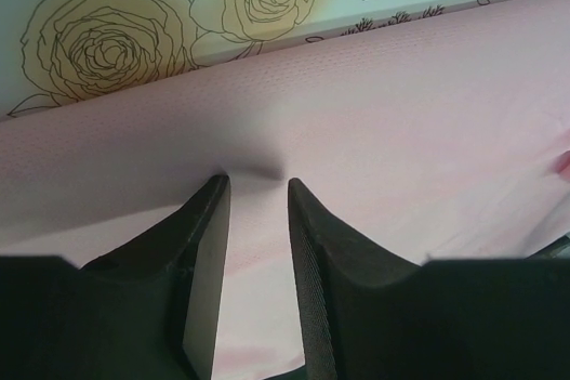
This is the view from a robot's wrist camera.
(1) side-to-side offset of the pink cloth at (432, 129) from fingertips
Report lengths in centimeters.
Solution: right by 7.1 centimeters
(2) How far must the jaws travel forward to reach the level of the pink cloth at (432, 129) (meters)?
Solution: about 0.028 meters
